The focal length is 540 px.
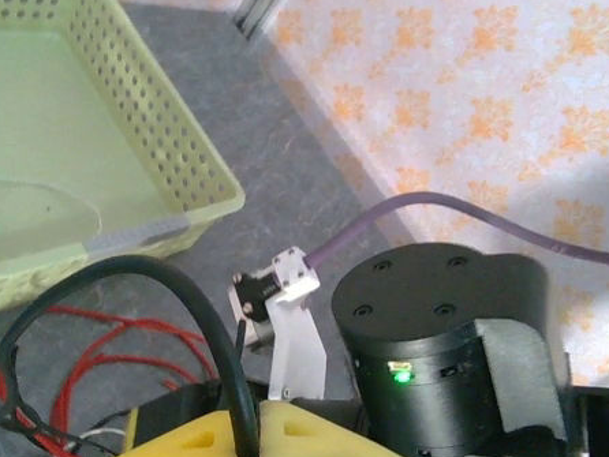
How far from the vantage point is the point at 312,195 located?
2.021 feet

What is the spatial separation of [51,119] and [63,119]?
0.011 metres

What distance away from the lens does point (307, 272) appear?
26.7cm

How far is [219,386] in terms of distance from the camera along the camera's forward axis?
25.5cm

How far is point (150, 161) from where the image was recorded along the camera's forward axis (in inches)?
18.69

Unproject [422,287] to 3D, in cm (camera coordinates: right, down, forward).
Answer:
(3.9, 2.0, 18.5)

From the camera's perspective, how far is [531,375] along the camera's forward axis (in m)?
0.166

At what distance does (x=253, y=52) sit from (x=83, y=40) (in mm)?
271

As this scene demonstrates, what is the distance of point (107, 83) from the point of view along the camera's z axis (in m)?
0.492

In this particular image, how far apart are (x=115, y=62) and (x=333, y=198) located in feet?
0.940

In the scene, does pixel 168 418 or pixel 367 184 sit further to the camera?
pixel 367 184

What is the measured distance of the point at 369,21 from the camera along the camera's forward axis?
68.1 cm

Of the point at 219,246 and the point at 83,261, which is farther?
the point at 219,246

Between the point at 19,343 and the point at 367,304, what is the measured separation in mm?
263

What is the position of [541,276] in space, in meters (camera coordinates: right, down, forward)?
(0.075, 0.015, 0.178)

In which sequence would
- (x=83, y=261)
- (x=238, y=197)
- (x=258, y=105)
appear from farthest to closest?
(x=258, y=105) > (x=238, y=197) > (x=83, y=261)

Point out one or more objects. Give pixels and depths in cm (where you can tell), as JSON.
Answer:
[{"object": "black cable", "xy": [114, 269]}, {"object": "pale yellow basket", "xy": [178, 158], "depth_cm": 45.0}]

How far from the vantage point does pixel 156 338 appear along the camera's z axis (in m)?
0.398
